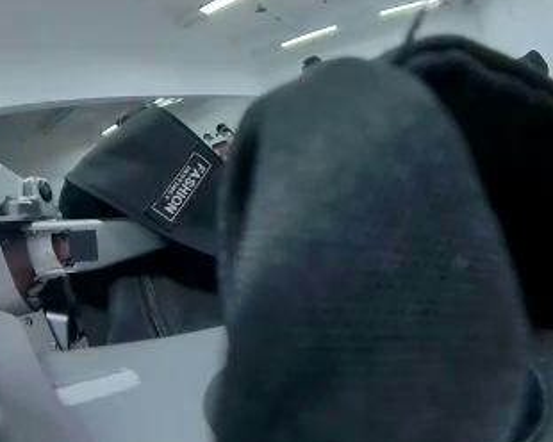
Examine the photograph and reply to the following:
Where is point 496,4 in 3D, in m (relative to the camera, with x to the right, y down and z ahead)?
(3.921, -4.104, 2.838)

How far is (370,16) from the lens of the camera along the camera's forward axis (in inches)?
176.50

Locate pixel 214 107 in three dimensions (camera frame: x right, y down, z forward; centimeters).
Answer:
(-154.1, -252.1, 617.8)

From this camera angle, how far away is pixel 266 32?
5.28 meters

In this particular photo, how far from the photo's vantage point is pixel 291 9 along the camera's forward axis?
4.44 metres

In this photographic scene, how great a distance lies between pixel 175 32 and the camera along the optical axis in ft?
13.59

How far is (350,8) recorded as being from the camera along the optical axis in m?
4.32

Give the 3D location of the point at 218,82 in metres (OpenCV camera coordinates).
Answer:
(-1.303, -2.653, 5.176)

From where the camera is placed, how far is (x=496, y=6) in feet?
9.38

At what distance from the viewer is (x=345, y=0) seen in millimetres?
4221

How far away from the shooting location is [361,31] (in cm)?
491.6

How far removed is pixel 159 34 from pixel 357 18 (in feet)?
13.11

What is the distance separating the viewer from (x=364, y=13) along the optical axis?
4.37 m
